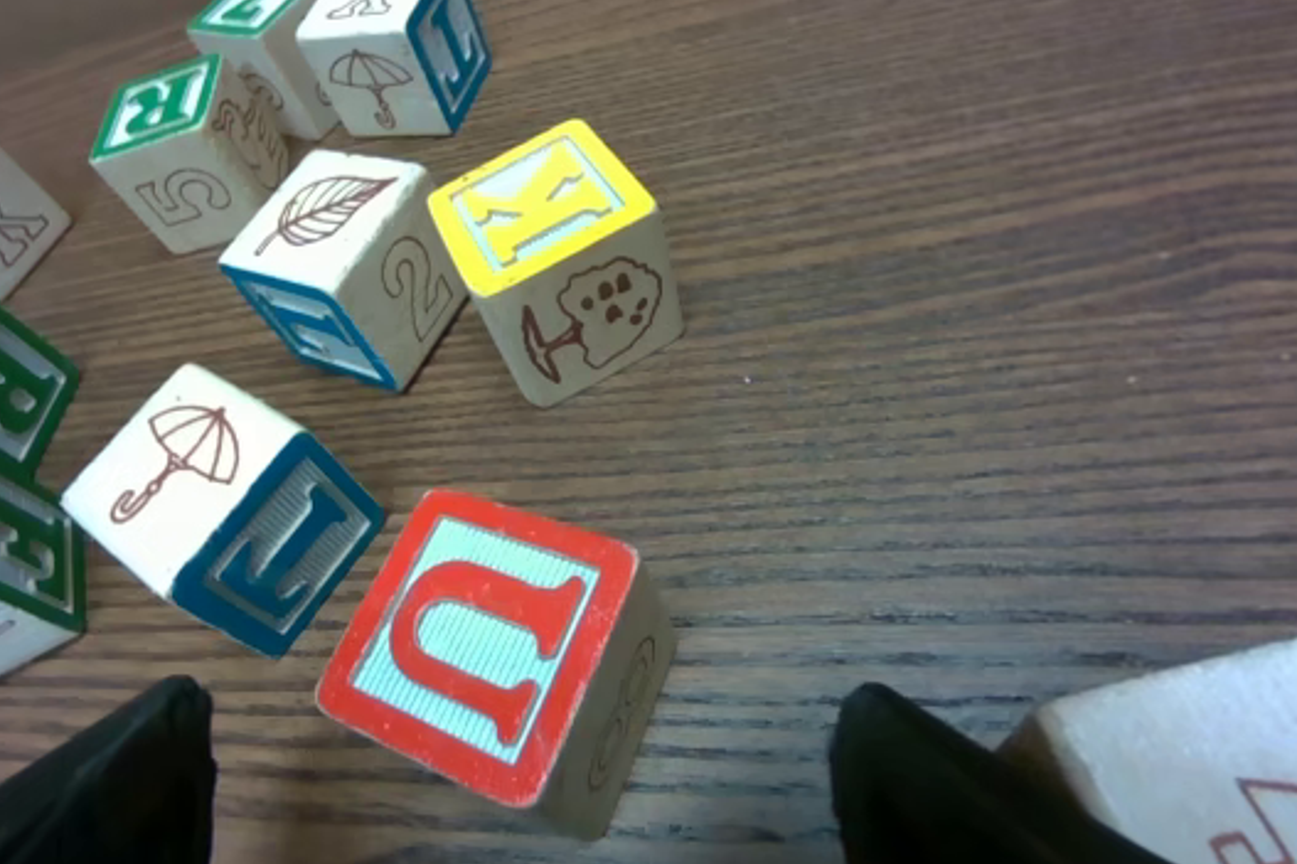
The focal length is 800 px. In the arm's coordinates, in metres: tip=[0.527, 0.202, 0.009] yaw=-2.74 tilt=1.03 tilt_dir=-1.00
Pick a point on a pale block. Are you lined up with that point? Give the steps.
Pale block: pixel (1207, 754)
Spot straight below the gripper: (542, 721)
Gap right in the picture ~ 0.060 m
Gap up in the picture ~ -0.009 m
Picture right, in the arm's axes = (cos(yaw), sin(yaw)) = (cos(-2.74), sin(-2.74)) = (-0.920, -0.391)
Picture up, in the arm's axes = (-sin(yaw), cos(yaw)) = (0.391, -0.920)
Move = gap right * picture right + gap up * picture up = 0.060 * (-0.920, -0.391) + (-0.009) * (0.391, -0.920) = (-0.059, -0.015) m
Target = tip + move = (0.527, 0.202) + (-0.059, -0.015) = (0.468, 0.187) m
Distance to move = sqrt((-0.059)**2 + (-0.015)**2) = 0.061 m
Lined up (within 0.02 m)? 0.061 >= 0.02, so no
